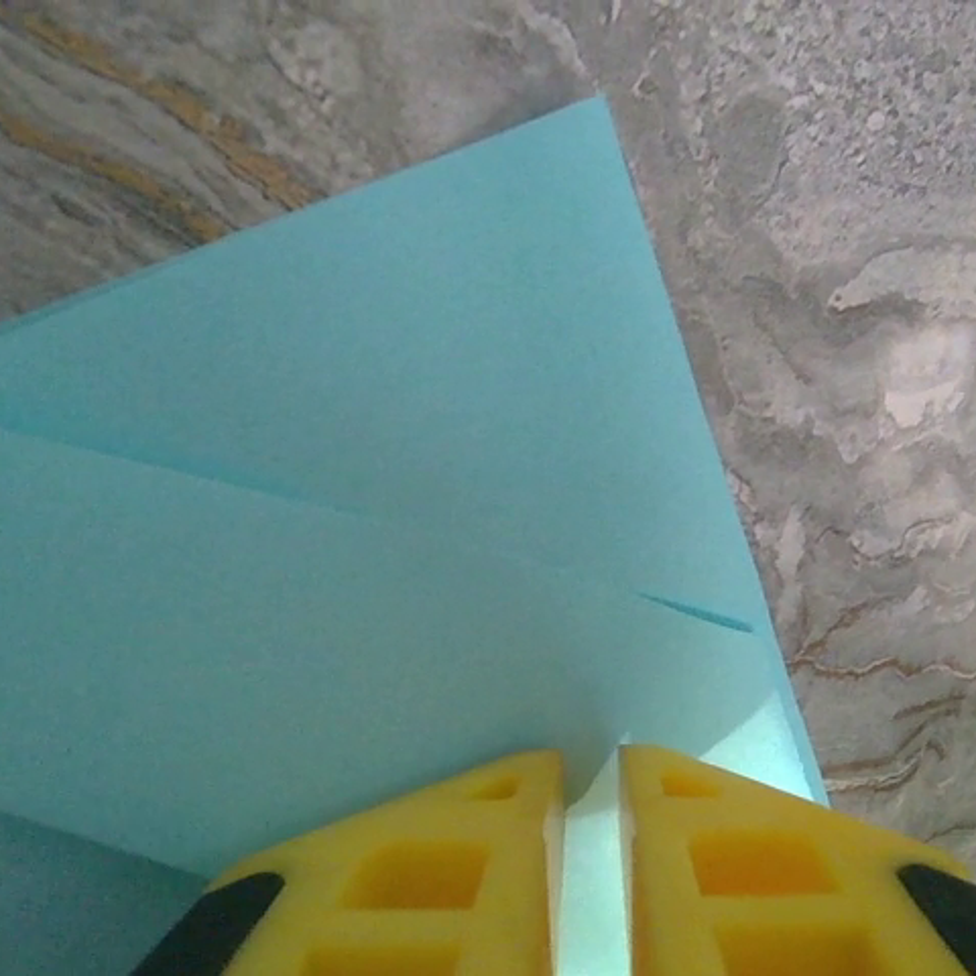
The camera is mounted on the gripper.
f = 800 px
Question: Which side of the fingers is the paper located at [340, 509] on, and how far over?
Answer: 2.2 centimetres to the left.

